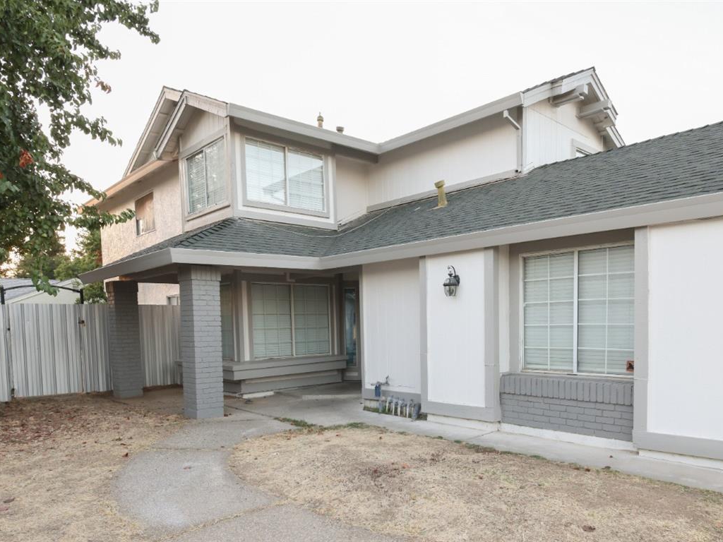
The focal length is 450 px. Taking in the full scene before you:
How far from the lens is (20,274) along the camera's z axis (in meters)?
40.8

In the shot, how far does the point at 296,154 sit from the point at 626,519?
891cm

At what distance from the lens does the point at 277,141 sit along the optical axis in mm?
9910

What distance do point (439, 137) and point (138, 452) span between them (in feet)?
26.5

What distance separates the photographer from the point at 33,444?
20.9 ft

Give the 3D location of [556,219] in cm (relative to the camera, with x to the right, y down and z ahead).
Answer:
(240, -63, 538)

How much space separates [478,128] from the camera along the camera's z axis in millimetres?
9494

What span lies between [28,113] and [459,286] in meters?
7.03

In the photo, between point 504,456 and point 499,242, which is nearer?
point 504,456

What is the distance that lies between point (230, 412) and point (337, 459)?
3.58m

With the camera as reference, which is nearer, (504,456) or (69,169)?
(504,456)

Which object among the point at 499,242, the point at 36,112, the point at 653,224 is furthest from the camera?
the point at 36,112

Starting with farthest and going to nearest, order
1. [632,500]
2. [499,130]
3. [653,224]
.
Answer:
[499,130] → [653,224] → [632,500]

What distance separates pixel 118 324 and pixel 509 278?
819 centimetres

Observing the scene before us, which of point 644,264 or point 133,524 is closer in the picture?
point 133,524

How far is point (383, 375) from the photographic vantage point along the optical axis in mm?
8075

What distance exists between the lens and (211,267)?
7.62 meters

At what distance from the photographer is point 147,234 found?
48.7 ft

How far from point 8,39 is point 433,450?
7.86 m

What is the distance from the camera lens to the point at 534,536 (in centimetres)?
313

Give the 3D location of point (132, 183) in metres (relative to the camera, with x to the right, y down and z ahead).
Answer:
(-6.93, -2.69, 14.58)

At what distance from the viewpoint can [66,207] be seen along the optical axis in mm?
7610

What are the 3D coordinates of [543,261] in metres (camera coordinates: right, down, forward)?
(2.46, -0.13, 5.91)
